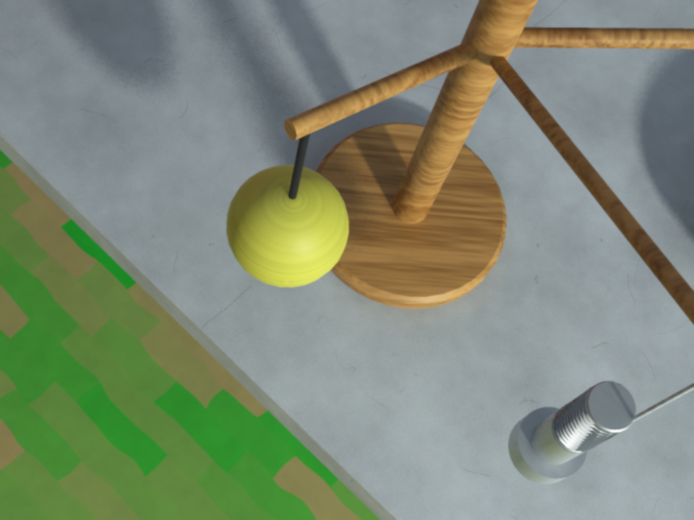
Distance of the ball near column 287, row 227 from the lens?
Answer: 40.6 cm
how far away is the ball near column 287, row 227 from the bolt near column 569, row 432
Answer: 14.5 cm
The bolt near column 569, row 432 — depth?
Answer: 36.4 cm
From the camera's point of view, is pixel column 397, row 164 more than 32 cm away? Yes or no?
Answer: yes
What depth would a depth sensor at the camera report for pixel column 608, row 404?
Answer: 34.4 cm
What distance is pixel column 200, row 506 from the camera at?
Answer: 126.6 cm
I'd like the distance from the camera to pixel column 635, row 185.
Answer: 58.3 cm
